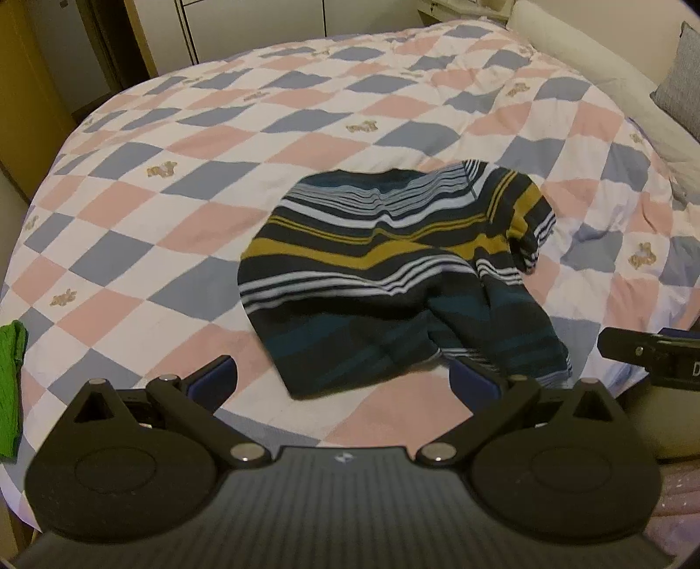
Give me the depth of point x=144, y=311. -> about 481mm
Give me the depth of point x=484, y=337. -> about 376mm
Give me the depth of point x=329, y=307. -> about 429mm
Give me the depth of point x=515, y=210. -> about 492mm
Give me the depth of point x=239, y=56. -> about 1024mm
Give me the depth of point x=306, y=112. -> about 763mm
